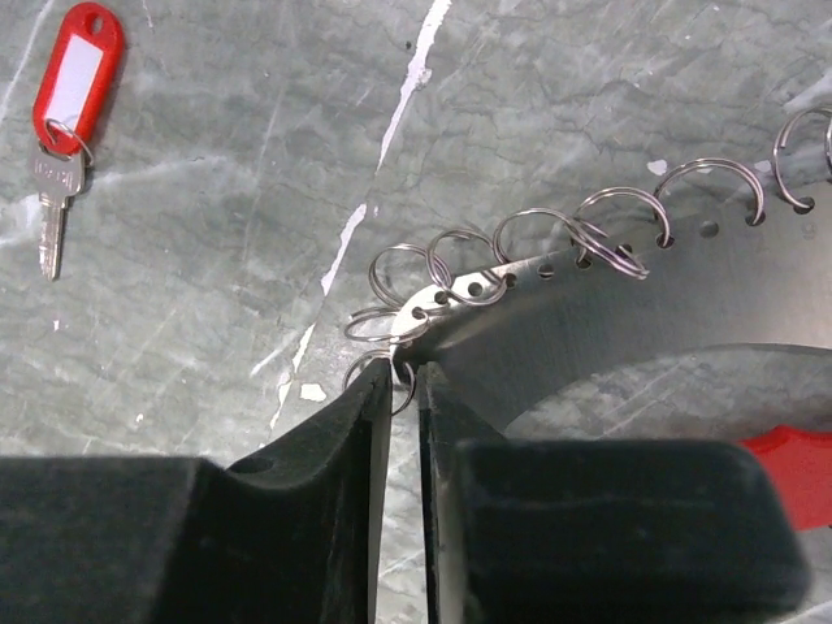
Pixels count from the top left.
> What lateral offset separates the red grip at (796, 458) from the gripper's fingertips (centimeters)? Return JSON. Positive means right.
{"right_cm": 9.8}
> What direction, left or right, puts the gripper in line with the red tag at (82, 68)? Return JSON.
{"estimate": "left"}
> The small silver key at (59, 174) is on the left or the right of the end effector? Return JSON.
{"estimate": "left"}
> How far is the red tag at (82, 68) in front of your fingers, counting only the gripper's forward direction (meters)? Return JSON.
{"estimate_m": 0.078}
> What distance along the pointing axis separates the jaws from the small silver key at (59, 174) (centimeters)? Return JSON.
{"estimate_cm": 6.2}
